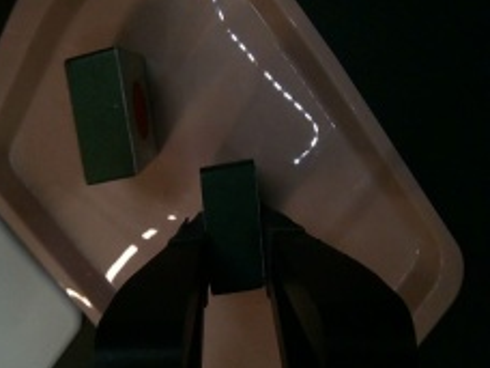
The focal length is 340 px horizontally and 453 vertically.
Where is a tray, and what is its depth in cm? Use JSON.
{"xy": [237, 69], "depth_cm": 15.5}
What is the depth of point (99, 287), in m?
0.172
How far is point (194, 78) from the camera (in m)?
0.156
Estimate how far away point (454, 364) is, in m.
0.179
